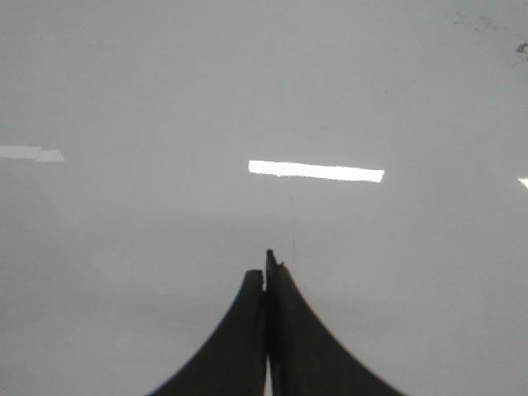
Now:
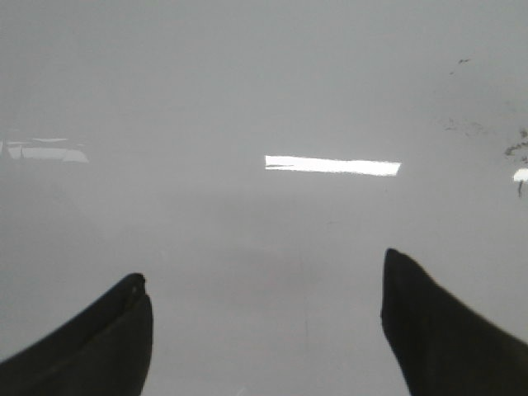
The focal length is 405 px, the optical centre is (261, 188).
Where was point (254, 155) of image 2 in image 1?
[237, 51]
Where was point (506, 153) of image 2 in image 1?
[518, 50]
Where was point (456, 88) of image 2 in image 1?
out of view
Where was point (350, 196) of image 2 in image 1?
[346, 98]
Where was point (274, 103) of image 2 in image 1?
out of view
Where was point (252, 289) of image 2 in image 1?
[232, 206]
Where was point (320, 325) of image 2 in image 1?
[311, 246]
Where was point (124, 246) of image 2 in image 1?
[84, 156]
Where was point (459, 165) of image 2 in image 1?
[467, 63]
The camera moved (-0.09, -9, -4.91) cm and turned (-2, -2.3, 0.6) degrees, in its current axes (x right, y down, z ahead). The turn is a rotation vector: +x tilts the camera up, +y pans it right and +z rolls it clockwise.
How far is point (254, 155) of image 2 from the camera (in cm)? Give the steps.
Match in image 1: (237, 51)
Lens distortion: small
Corrected for the turn = (237, 51) rotated by (2, 2.3, -0.6) degrees = (252, 35)
Disparity in y = 35 − 155 = -120 px
Pixels from centre = 35 − 188 = -153 px
Depth = (focal length × move down − pixels from centre × move ahead) / disparity = (405 × (-9) − (-153) × (-4.91)) / (-120) = (-3645 − 751.23) / (-120) = -4396.23 / (-120) = 36.6 cm
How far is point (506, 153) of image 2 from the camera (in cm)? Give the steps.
Match in image 1: (518, 50)
Lens distortion: small
Corrected for the turn = (518, 50) rotated by (2, 2.3, -0.6) degrees = (543, 27)
Disparity in y = 27 − 153 = -126 px
Pixels from centre = 27 − 188 = -161 px
Depth = (focal length × move down − pixels from centre × move ahead) / disparity = (405 × (-9) − (-161) × (-4.91)) / (-126) = (-3645 − 790.51) / (-126) = -4435.51 / (-126) = 35.2 cm
